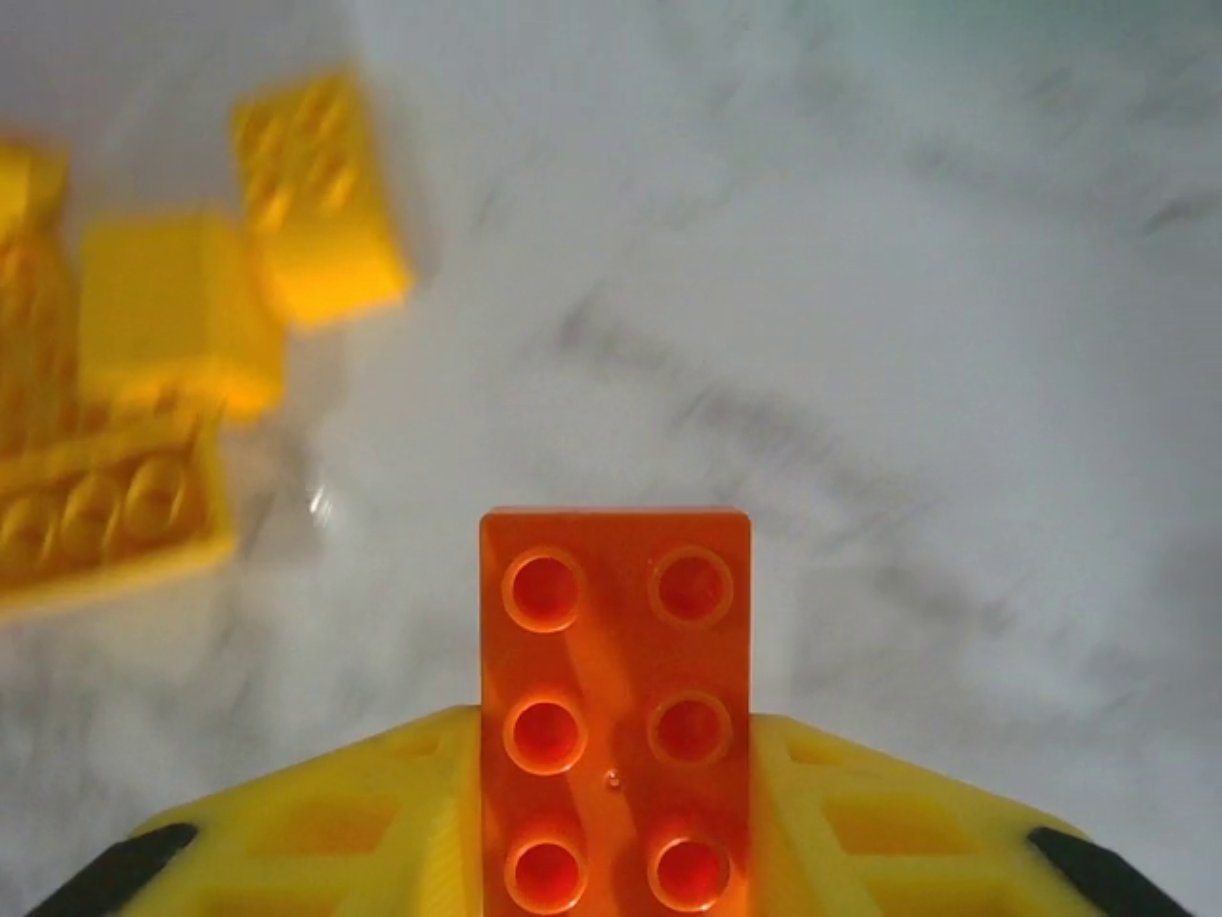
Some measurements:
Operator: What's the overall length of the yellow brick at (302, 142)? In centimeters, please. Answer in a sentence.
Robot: At its longest, the yellow brick at (302, 142) measures roughly 5.6 cm.
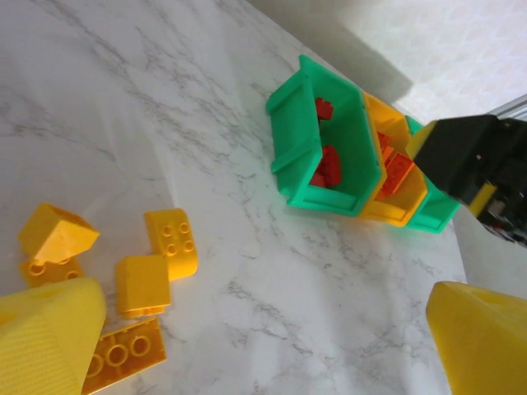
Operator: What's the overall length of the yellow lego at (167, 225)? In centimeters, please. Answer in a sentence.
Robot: At its longest, the yellow lego at (167, 225) measures roughly 6.0 cm.
